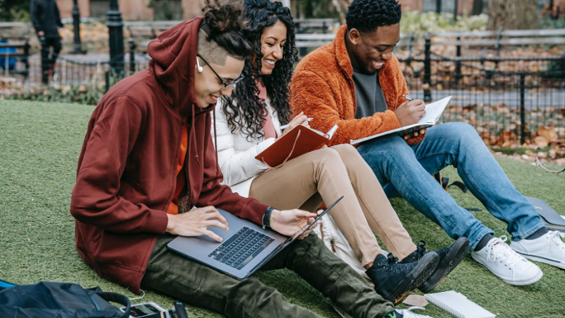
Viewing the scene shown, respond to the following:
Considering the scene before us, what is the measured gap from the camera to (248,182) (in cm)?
314

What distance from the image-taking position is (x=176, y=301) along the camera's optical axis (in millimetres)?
2520

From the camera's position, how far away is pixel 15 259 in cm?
272

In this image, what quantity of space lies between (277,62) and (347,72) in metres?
0.51

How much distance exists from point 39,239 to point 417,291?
205 centimetres

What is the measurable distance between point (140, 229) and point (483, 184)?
214 cm

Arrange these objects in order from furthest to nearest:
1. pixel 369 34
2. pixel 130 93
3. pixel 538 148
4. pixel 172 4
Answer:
pixel 172 4 > pixel 538 148 > pixel 369 34 > pixel 130 93

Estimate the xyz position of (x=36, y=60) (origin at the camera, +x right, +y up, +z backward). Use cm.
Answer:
(-451, 181, -1059)

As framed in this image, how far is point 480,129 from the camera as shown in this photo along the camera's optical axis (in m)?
8.01

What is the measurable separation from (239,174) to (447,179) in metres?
1.86

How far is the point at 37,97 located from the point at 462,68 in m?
7.05

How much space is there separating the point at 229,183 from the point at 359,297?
102cm

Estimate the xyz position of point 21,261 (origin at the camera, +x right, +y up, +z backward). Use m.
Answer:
(-1.22, -0.48, -2.70)

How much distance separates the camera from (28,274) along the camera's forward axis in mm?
2588

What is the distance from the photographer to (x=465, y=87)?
8492 mm

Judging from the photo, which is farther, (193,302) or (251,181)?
(251,181)

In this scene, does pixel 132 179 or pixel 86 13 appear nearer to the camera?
pixel 132 179

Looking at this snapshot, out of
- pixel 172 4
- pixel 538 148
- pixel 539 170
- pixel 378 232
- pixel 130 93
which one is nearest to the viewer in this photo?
pixel 130 93

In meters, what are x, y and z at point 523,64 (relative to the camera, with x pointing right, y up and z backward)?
(4.05, 1.58, -9.70)

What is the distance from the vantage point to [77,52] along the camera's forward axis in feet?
51.2

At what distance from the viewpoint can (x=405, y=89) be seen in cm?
415

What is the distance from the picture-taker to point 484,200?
11.7ft

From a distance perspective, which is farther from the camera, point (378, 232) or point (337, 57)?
point (337, 57)
